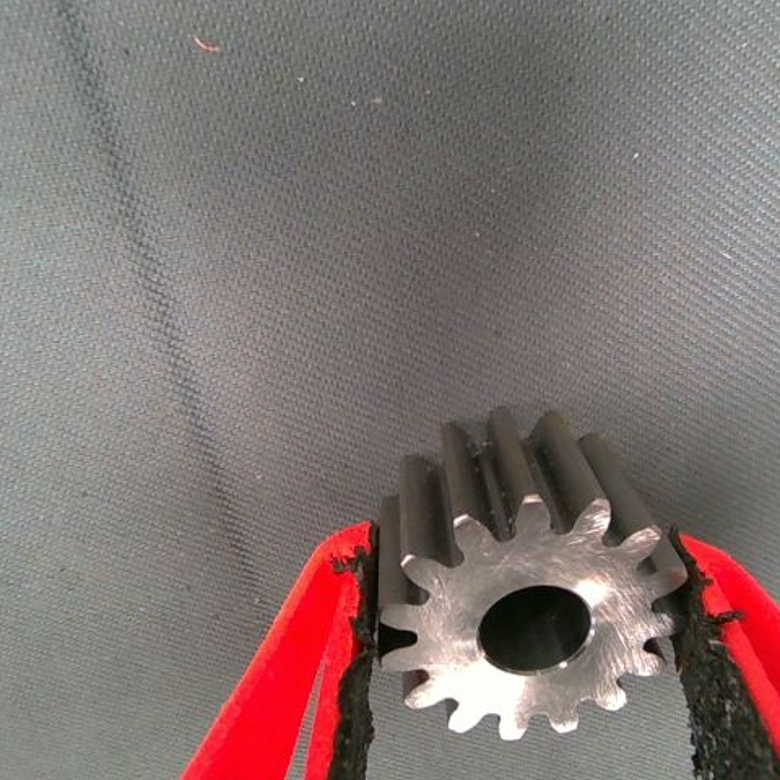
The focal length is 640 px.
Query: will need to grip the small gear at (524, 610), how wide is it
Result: Probably around 39 mm.
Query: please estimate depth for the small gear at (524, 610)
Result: Approximately 89 mm.
